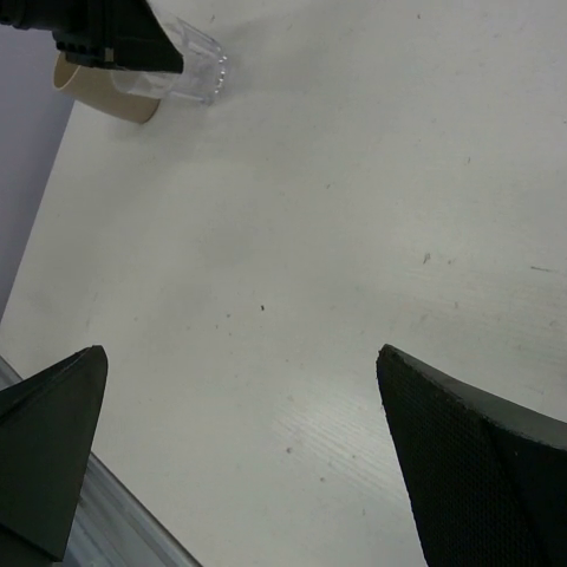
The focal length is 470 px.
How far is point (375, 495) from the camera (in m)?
0.28
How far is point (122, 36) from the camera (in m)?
0.36
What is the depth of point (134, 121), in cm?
56.3
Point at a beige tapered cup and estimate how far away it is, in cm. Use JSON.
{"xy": [88, 85], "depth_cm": 49.3}
